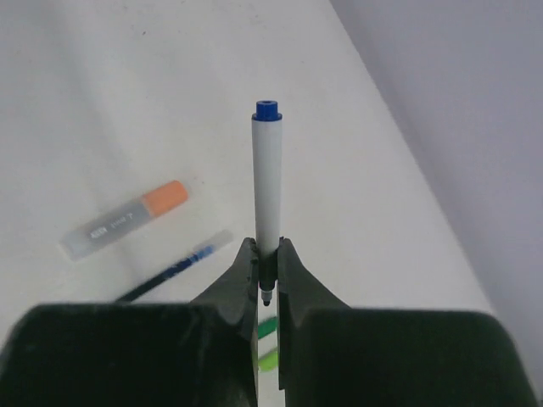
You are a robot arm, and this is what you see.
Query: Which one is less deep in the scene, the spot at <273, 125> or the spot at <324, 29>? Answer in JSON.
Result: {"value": "spot at <273, 125>"}
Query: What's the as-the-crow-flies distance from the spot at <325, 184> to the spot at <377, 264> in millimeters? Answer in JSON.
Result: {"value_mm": 141}
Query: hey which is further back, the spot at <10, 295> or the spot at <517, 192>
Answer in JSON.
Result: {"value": "spot at <517, 192>"}
